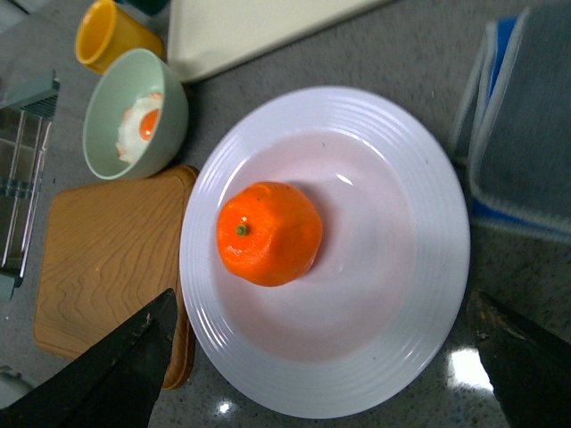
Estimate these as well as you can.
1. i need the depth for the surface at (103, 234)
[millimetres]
Approximately 408 millimetres
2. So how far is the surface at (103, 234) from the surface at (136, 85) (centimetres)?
Approximately 17.4 centimetres
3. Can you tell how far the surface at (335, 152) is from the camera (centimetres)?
Approximately 25.7 centimetres
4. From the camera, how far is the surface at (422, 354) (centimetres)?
Approximately 19.2 centimetres
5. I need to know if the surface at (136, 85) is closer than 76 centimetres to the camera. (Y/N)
Y
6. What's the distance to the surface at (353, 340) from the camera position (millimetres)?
Approximately 223 millimetres
